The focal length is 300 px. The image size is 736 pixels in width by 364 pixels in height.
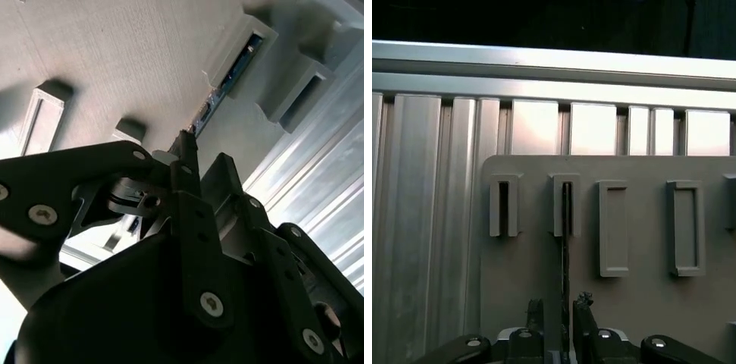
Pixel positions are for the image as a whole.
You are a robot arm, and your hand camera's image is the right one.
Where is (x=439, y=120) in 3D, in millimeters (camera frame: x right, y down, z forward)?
(-76, -41, 196)

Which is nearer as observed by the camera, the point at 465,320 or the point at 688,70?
the point at 465,320

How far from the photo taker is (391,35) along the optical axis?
986 mm

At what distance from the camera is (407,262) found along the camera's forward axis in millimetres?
187

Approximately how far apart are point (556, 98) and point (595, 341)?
5.81 inches

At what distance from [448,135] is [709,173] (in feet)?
0.57

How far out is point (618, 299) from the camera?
0.19 metres

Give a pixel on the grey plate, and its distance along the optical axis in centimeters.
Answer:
[638,303], 19.2 centimeters

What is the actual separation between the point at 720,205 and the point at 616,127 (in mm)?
85

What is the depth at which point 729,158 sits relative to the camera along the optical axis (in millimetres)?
203

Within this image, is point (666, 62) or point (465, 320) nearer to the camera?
point (465, 320)

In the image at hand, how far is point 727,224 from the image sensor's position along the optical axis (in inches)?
7.84

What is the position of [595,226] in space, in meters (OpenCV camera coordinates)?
(0.026, 0.028, 0.192)

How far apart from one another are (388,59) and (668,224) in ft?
0.70

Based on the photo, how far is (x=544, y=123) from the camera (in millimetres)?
200

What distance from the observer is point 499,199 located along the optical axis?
0.550 feet

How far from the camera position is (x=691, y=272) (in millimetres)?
184
